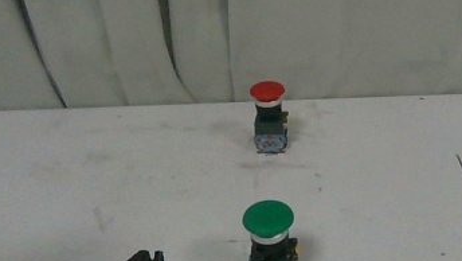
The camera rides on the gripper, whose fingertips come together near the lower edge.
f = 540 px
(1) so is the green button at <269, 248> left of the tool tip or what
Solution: Yes.
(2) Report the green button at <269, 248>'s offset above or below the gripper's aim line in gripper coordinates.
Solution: 209 mm down.
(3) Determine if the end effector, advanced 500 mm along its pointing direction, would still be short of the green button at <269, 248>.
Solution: No.
